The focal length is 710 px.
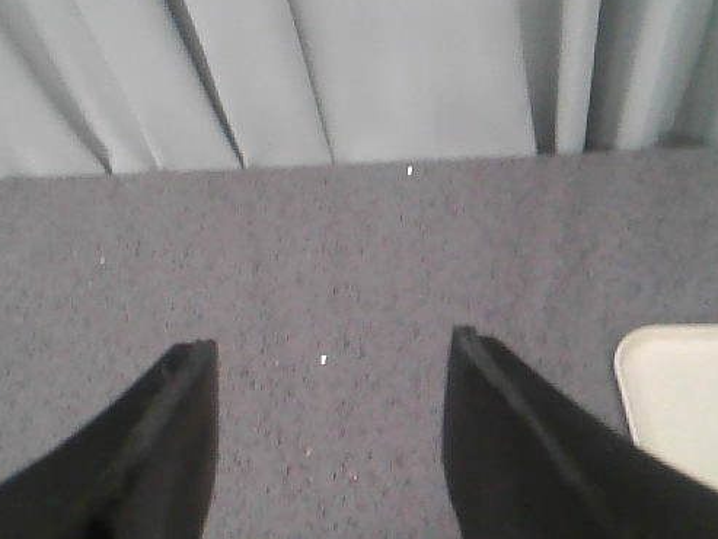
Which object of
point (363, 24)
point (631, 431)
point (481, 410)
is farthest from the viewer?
point (363, 24)

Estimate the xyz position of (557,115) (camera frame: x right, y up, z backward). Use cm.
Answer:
(17.8, 13.8, -64.3)

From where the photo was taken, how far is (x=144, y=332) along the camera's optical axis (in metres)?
0.574

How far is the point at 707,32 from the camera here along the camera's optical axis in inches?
24.07

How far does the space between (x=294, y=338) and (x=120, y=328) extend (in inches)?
5.75

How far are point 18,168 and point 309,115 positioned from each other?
1.021ft

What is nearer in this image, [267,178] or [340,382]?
[340,382]

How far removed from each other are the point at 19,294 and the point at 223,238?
0.181 meters

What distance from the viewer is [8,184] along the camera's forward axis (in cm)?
71.1

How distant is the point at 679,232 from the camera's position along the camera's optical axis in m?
0.588

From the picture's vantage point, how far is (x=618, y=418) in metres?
0.493

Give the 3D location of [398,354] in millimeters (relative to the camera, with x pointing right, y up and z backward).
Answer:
(29, -63, -540)

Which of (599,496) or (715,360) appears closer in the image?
(599,496)

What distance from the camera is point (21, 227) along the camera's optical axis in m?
0.667

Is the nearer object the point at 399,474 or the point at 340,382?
the point at 399,474

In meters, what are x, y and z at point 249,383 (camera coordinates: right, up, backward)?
(-0.081, -0.085, -0.536)

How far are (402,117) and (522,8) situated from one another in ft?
0.451

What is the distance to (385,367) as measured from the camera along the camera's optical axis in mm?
534

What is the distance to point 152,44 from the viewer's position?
57.2 centimetres

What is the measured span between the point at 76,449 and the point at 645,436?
0.464 m

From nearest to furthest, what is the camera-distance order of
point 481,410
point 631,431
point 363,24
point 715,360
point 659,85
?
point 481,410, point 631,431, point 715,360, point 363,24, point 659,85

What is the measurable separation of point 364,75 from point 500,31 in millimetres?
119

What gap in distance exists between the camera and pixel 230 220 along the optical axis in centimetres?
64.6
